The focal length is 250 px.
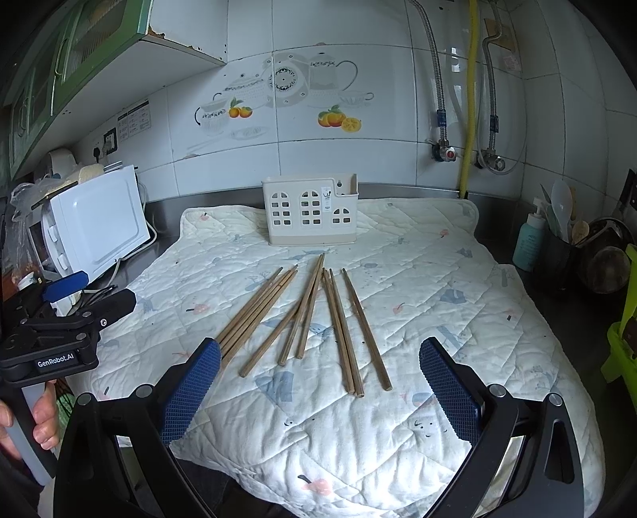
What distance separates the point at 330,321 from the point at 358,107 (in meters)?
0.47

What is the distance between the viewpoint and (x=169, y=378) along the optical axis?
0.07 m

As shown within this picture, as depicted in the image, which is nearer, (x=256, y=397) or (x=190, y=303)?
(x=256, y=397)

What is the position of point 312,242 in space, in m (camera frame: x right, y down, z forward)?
(-0.012, -0.061, 0.516)

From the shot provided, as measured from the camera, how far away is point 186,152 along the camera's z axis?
0.56 metres

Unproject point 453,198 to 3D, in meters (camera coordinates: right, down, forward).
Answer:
(0.329, -0.176, 0.510)

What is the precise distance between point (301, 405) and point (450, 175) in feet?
1.90

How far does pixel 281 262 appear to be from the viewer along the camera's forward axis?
0.46m

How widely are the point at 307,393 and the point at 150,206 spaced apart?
0.76 meters

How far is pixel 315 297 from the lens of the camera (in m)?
0.35

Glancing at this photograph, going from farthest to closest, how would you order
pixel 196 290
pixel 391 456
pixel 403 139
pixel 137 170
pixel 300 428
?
1. pixel 137 170
2. pixel 403 139
3. pixel 196 290
4. pixel 300 428
5. pixel 391 456

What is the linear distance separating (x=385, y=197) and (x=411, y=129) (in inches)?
7.14

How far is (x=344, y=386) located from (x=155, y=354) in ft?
0.79

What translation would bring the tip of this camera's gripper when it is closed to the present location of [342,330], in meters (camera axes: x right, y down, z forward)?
(0.029, 0.035, 0.160)

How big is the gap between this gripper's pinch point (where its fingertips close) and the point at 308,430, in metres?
0.12

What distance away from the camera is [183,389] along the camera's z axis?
0.07 meters

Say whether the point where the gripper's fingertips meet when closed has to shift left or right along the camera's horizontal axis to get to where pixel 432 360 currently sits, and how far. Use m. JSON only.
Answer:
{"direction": "right", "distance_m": 0.049}

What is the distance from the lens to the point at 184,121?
1.676 feet

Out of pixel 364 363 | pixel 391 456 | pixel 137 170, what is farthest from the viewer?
pixel 137 170

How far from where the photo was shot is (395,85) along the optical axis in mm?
420

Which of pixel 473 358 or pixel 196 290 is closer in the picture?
pixel 473 358

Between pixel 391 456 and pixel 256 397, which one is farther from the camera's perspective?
pixel 256 397

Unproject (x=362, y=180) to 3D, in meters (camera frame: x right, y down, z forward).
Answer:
(0.106, -0.216, 0.553)

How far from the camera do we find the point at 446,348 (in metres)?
0.25

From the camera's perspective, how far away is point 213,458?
0.16 meters

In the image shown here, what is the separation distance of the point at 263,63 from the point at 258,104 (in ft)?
0.37

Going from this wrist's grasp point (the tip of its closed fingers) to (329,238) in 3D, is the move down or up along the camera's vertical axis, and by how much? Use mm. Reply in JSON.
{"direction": "up", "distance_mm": 106}
